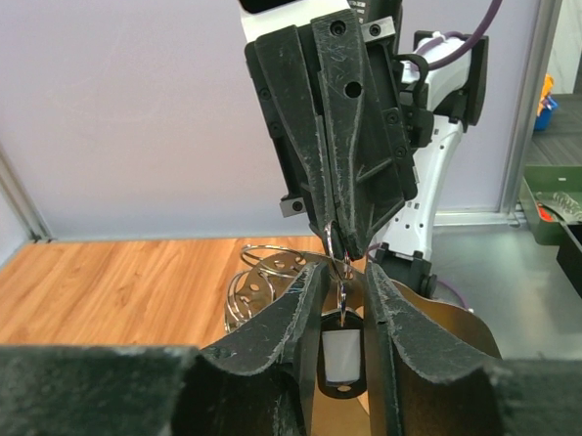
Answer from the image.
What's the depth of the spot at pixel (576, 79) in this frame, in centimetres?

368.5 centimetres.

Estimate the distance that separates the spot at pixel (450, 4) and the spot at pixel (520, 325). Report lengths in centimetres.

51.9 centimetres.

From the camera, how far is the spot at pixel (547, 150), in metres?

2.661 metres.

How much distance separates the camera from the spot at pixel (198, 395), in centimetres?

4.4 centimetres.

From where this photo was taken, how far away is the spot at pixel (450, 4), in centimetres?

64.9 centimetres.

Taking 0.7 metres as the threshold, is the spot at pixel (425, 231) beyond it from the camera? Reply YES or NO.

NO.

